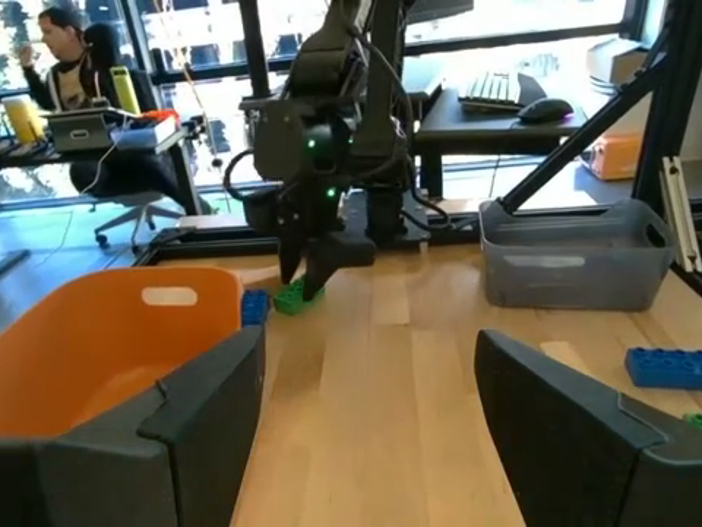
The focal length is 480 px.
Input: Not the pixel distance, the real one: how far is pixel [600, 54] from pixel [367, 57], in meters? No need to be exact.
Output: approximately 2.80 meters
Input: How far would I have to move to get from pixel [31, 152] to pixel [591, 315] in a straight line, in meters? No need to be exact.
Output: approximately 2.08 meters
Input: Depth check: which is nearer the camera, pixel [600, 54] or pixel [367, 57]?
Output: pixel [367, 57]
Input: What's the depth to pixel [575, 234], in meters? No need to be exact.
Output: approximately 0.63 meters
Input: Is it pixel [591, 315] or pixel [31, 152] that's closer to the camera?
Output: pixel [591, 315]
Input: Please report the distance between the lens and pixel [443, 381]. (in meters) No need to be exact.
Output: approximately 0.46 meters
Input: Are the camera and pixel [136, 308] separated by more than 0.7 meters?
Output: no
